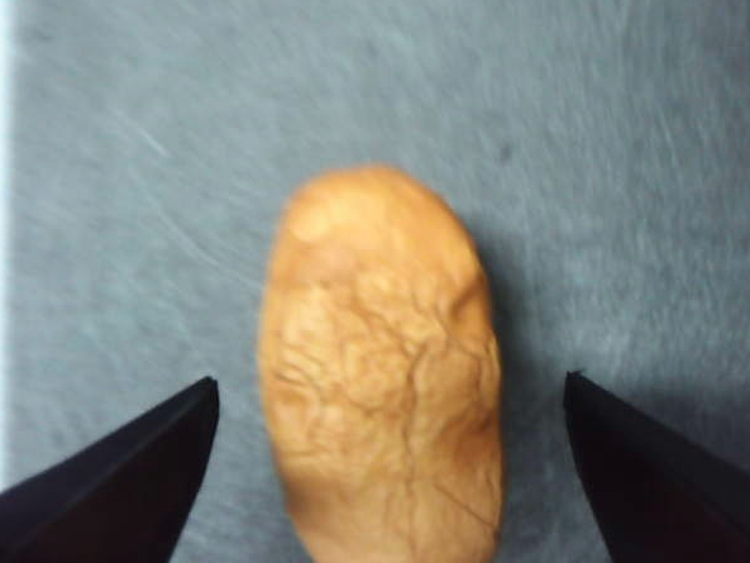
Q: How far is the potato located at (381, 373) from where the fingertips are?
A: Around 1.3cm.
